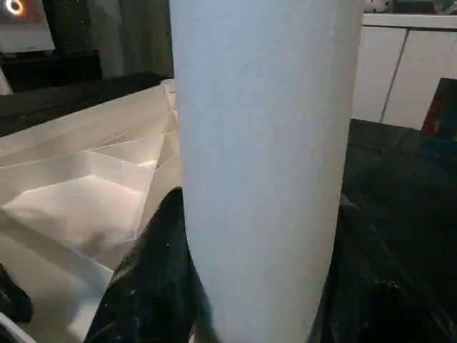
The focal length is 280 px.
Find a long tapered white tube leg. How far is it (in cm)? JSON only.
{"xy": [265, 67], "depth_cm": 5.2}
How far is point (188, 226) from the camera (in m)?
0.074
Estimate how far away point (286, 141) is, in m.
0.057
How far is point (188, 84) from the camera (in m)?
0.060
